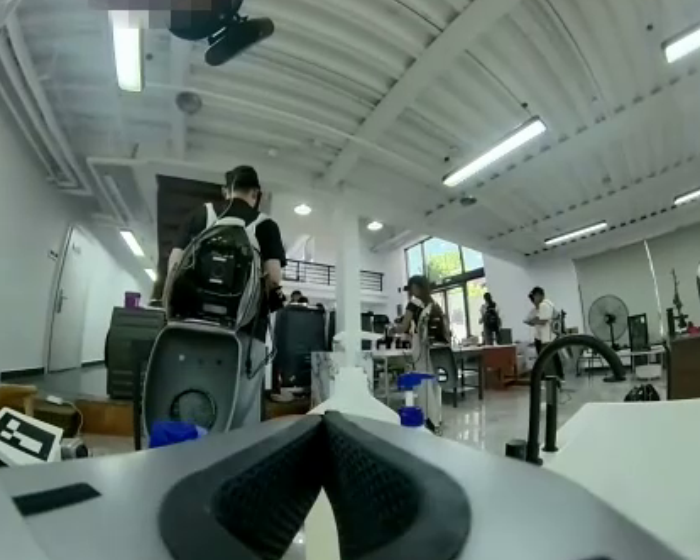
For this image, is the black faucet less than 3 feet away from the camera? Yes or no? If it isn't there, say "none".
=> yes
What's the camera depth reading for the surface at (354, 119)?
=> 7 feet
